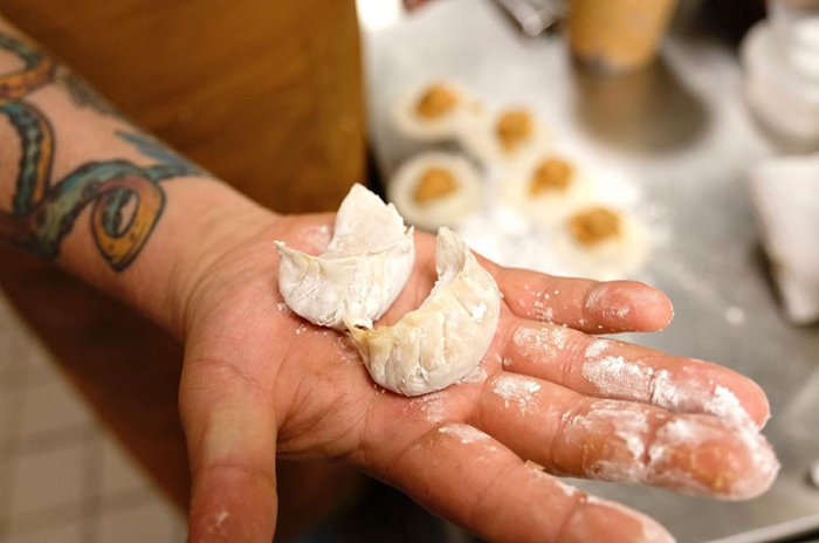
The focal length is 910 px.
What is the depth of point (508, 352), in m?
0.320
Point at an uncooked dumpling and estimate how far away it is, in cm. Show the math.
Location: (435, 327)
Opposite edges: (384, 386), (484, 269)
Apparent size = sqrt((484 - 384)^2 + (386 - 269)^2) = 154 px
Physical size: about 5.2 cm
Distance = focal length * physical size / apparent size = 910 * 5.2 / 154 = 30.7 cm
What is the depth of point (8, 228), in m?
0.366
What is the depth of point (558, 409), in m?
0.294
